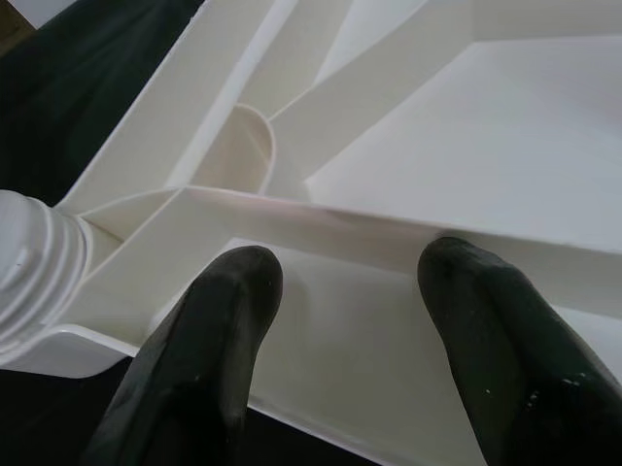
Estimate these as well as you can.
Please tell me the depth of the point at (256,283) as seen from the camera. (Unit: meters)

0.08

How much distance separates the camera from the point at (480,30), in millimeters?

177

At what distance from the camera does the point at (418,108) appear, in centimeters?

17

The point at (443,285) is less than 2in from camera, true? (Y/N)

N

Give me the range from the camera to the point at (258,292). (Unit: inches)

3

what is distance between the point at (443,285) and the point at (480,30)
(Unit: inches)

6

